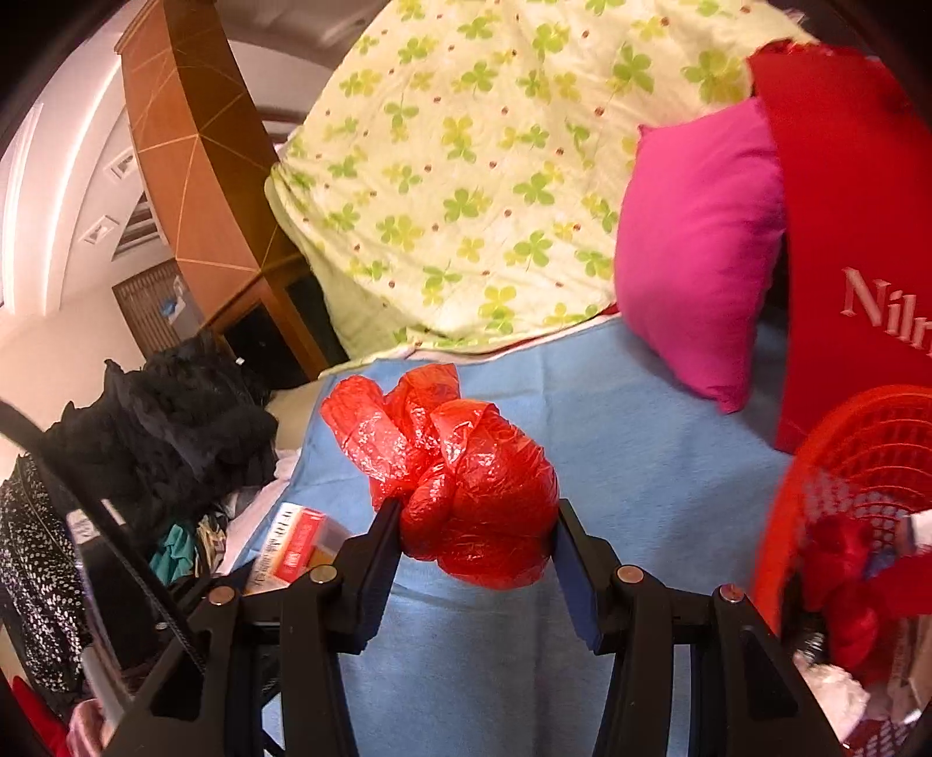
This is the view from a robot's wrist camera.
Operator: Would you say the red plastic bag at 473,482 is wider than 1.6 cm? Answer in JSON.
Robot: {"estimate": true}
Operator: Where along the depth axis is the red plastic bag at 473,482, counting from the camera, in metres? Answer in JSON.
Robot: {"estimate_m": 0.091}
